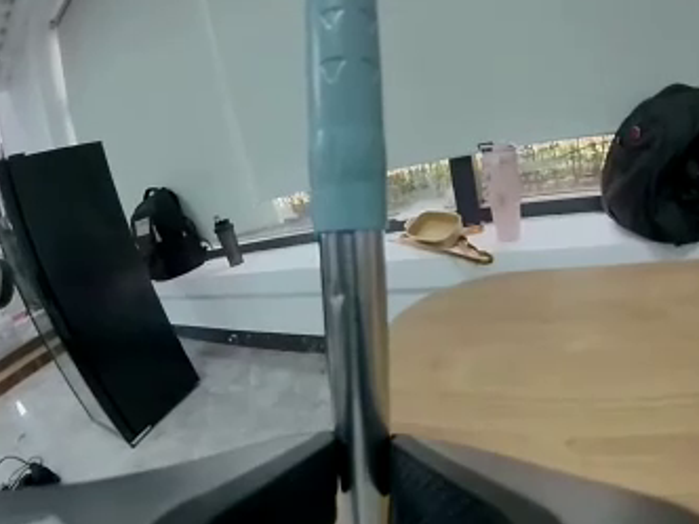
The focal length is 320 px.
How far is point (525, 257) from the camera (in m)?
0.739
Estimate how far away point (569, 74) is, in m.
0.683
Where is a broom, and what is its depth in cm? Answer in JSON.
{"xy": [342, 68], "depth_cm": 8.3}
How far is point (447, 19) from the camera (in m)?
0.737
